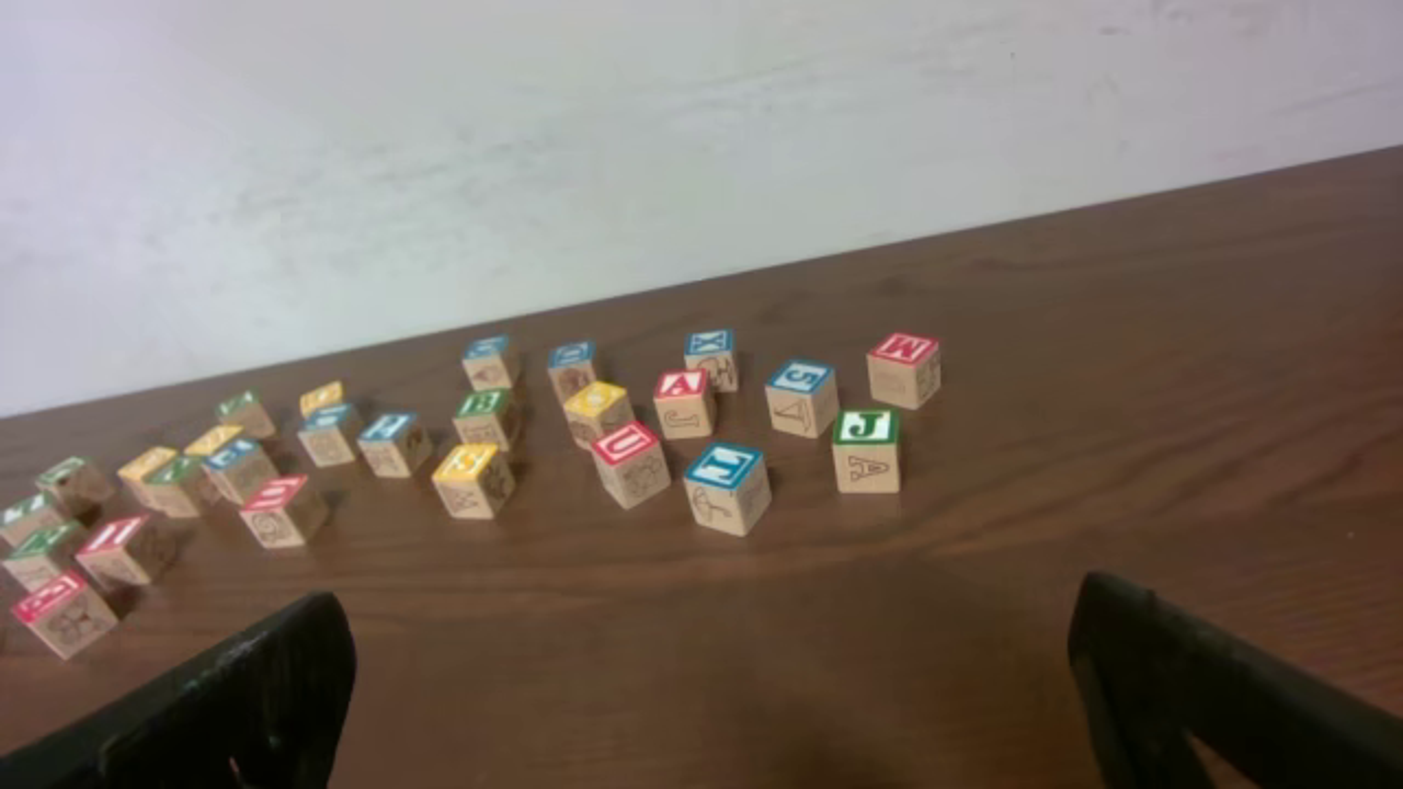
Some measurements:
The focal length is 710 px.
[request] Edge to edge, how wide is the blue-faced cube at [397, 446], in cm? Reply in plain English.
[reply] My estimate is 3.9 centimeters.
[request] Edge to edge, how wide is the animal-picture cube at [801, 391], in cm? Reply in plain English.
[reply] My estimate is 3.8 centimeters.
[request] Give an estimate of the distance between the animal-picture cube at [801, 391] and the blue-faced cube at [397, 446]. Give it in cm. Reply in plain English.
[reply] 25.3 centimeters
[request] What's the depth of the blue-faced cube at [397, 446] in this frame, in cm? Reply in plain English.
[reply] That's 44.5 centimeters.
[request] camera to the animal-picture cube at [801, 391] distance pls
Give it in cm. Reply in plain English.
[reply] 38.9 centimeters, roughly.
